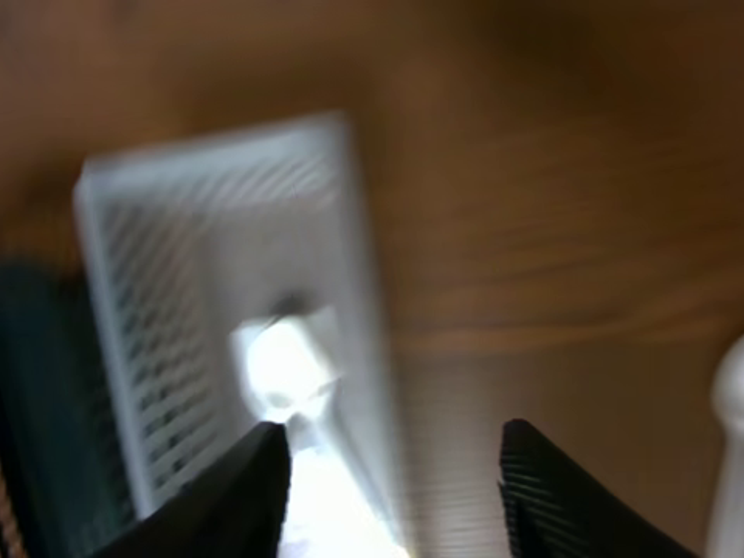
how far left or right do the fingers have to go to be in line with the white basket near (220, 222)
Answer: Left 4.3 inches.
Ignoring left-right and up-down, how far ahead of the fingers along the tool axis is the white basket near (220, 222)?
Answer: 9.5 inches.
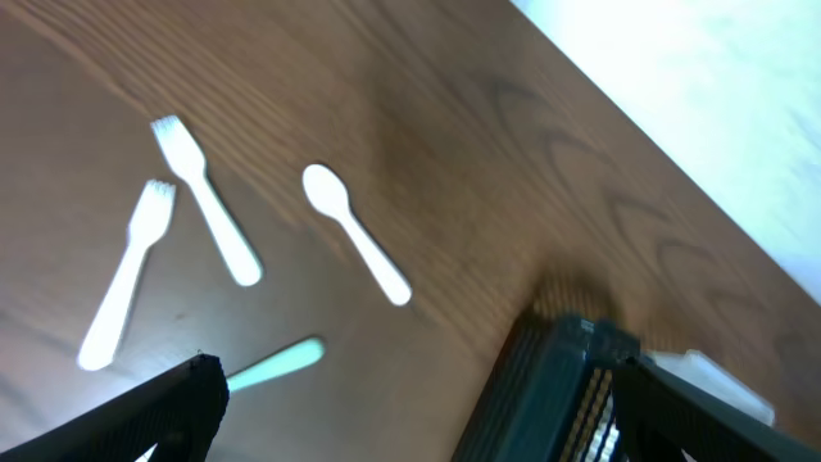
how far left or right do the fingers have to go to be in line with the white handle near (235, 249)
Answer: Left 6.3 inches.
Ignoring left-right and up-down, how far ahead of the fingers along the tool axis is the white handle near (235, 249)?
Answer: 10.1 inches.
